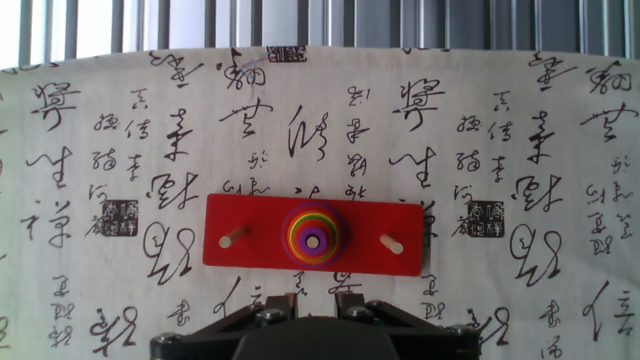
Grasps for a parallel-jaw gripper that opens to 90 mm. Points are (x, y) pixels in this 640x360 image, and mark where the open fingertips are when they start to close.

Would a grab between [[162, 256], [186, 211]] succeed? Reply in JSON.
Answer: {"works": false, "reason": "misses"}

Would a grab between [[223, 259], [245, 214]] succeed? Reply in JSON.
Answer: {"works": true}

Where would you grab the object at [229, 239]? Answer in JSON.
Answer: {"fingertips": [[221, 225], [252, 247]]}

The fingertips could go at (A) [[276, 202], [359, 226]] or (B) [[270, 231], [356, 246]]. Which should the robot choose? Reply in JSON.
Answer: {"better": "B", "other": "slips"}

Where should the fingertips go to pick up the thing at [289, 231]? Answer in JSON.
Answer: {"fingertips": [[266, 235], [363, 232]]}

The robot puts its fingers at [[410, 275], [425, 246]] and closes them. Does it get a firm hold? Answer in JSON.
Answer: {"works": false, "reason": "misses"}

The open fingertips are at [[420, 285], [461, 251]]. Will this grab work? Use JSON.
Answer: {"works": false, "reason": "misses"}

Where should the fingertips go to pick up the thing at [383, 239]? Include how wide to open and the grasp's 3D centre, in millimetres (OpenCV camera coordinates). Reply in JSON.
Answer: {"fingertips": [[379, 261], [404, 228]], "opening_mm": 32, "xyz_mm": [53, 53, 347]}

